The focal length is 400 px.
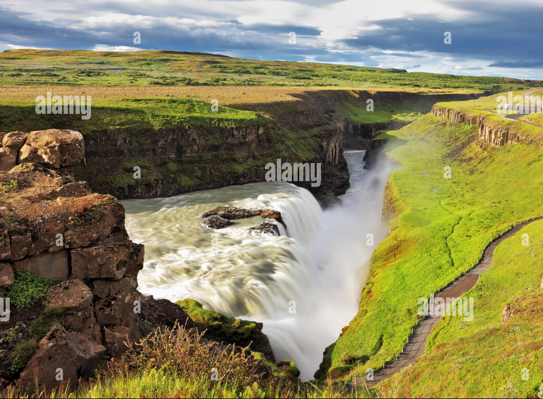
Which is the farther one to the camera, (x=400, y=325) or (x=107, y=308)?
(x=400, y=325)

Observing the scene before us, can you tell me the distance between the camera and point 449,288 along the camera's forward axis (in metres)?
37.4

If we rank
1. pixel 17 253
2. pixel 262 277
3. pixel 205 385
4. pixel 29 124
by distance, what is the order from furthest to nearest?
1. pixel 29 124
2. pixel 262 277
3. pixel 17 253
4. pixel 205 385

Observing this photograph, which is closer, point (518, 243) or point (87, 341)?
point (87, 341)

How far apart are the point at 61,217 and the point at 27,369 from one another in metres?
5.57

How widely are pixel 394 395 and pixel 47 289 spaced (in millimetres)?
15008

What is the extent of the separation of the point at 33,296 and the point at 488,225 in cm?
5304

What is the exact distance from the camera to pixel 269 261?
149ft

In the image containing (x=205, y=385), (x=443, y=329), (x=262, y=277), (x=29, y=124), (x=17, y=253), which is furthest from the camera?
(x=29, y=124)

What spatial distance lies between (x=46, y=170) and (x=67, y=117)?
5714 cm

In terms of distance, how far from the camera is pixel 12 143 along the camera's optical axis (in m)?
21.3

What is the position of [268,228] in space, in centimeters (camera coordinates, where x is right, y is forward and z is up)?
(-36, 5416, -393)

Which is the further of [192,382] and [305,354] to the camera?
[305,354]

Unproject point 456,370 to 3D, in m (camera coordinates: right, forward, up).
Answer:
(9.29, 19.55, -8.56)

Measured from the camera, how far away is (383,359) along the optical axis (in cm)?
2900

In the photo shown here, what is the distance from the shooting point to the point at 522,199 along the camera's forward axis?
59262 millimetres

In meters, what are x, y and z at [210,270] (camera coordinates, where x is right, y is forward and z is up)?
(-6.19, 41.23, -7.31)

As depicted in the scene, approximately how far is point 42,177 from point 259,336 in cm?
1803

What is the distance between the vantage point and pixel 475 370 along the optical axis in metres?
18.5

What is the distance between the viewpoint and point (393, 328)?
33.2 metres

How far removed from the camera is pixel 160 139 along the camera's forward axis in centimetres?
7428

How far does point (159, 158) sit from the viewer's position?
2861 inches

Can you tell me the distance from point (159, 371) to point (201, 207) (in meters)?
53.5
